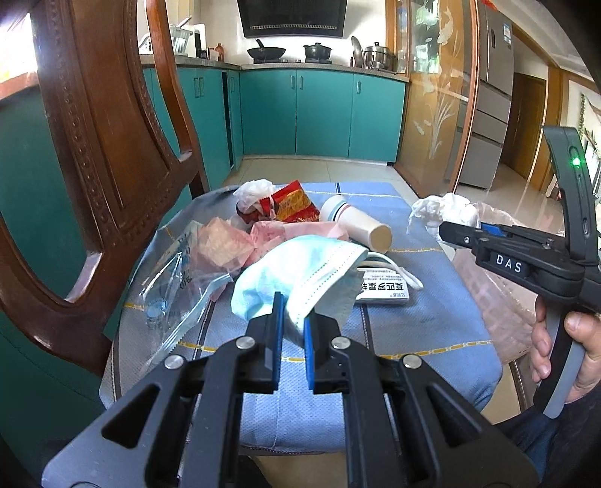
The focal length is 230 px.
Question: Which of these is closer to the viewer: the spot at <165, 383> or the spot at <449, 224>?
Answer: the spot at <165, 383>

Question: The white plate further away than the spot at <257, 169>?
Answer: I don't see a white plate.

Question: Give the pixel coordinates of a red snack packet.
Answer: <293, 205>

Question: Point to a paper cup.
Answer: <357, 222>

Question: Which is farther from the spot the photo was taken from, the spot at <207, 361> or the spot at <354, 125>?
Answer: the spot at <354, 125>

